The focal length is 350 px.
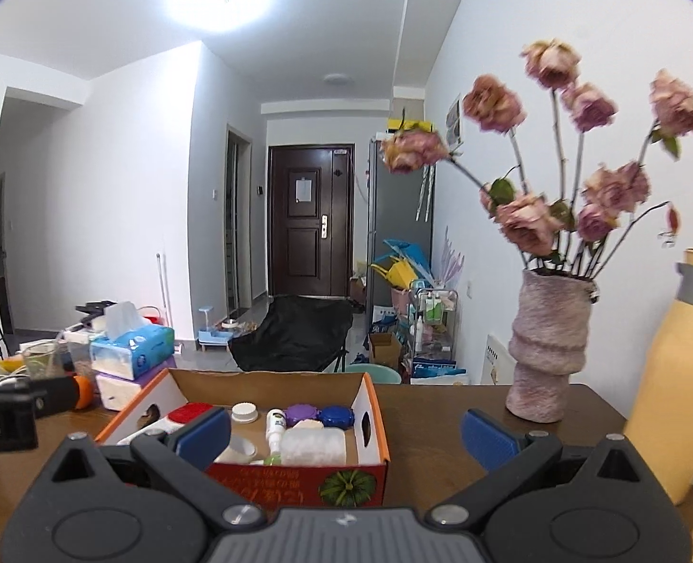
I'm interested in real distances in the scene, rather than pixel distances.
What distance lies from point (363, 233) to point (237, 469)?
175.27 inches

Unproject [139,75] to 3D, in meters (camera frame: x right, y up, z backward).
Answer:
(-1.812, 1.913, -2.386)

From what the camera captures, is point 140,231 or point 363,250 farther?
point 363,250

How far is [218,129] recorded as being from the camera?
3.013m

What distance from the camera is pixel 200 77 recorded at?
248.6cm

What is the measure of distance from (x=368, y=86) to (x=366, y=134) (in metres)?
0.813

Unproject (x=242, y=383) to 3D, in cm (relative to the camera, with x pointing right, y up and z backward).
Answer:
(-16.0, -15.4, -51.4)

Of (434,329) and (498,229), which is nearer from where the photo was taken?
(498,229)

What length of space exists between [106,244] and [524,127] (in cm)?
316.5

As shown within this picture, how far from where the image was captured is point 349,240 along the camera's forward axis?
15.372 ft

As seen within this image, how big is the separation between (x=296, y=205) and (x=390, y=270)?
93.58 inches

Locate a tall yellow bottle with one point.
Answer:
[677, 378]

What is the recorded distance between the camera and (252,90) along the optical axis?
3.753 metres

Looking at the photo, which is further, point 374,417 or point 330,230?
point 330,230

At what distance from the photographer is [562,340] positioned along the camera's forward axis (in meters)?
0.440

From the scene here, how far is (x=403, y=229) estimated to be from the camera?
2.988m

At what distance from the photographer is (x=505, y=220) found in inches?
14.03

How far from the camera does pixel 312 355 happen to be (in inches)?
65.40
